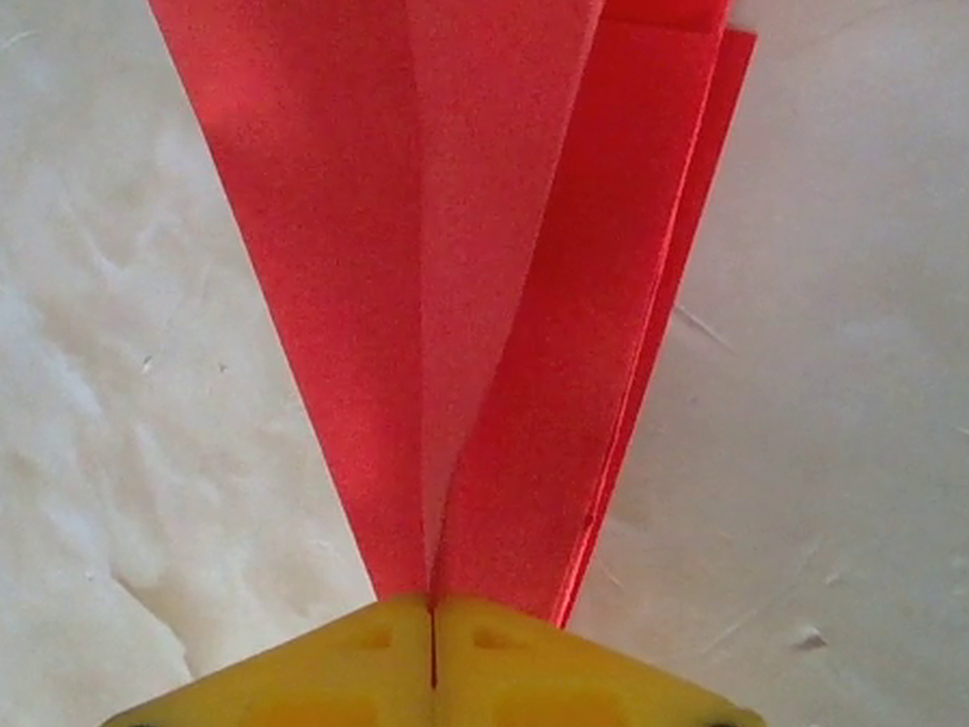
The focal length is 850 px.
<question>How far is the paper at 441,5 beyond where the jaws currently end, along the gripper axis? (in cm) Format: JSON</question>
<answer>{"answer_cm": 4.0}</answer>
